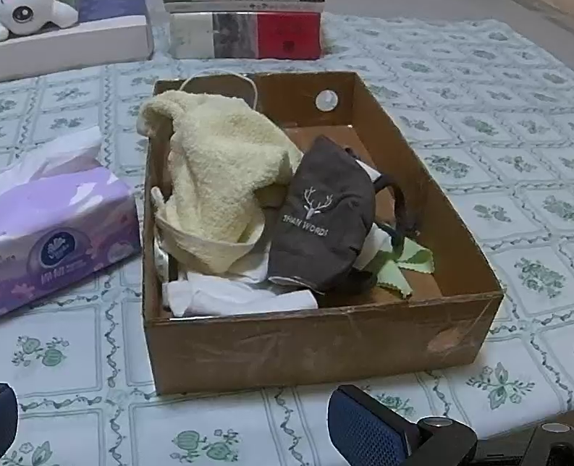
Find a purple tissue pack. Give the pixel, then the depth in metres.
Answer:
[38,243], 0.342 metres

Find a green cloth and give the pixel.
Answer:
(418,255)

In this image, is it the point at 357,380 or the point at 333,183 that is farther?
the point at 333,183

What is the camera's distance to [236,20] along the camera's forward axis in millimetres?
750

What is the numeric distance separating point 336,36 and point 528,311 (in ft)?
2.013

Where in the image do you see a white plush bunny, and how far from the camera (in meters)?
(9, 4), 0.656 meters

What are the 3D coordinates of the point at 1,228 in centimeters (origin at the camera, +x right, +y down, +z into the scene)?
(-19.0, -0.5, 32.7)

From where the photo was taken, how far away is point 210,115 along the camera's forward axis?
392mm

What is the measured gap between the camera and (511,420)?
323 mm

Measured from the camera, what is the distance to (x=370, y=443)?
10.7 centimetres

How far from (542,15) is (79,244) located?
1373 millimetres

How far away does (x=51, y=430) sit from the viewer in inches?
11.38

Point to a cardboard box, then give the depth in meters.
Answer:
(327, 341), 0.307 meters

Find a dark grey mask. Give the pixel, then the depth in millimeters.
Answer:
(320, 218), 367 millimeters

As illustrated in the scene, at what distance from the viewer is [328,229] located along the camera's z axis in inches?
14.20

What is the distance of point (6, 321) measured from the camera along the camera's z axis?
0.347m

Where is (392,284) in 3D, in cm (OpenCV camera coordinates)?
(7.8, 3.6, 39.3)

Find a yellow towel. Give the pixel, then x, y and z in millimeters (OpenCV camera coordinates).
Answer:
(226,174), at (-40, -39, 358)

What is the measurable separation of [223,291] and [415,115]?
41.7 cm

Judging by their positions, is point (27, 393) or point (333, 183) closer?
point (27, 393)

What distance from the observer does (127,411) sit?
1.005 ft

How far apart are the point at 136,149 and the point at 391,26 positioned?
0.631 m

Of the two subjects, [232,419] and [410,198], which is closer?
[232,419]
